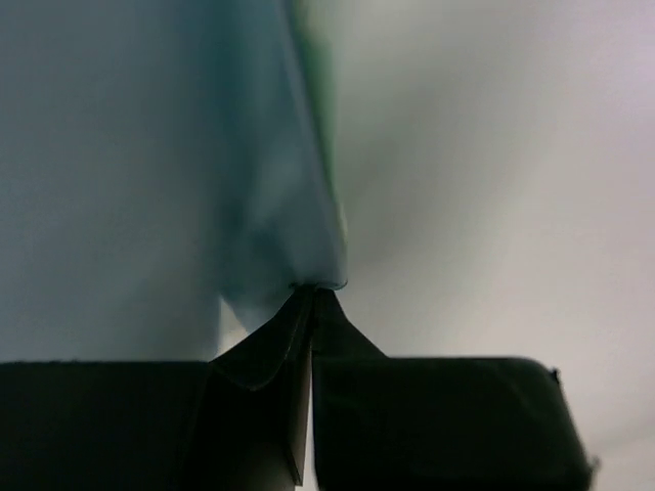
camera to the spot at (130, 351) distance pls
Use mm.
The camera is 174 mm from the spot at (130, 351).
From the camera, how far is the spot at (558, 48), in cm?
That's 10.2 cm.
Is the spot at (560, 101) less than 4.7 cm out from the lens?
Nope
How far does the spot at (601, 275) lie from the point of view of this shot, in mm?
It's roughly 130 mm from the lens.
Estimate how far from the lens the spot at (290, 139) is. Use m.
The spot at (290, 139) sits about 0.124 m away.
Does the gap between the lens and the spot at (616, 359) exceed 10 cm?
Yep
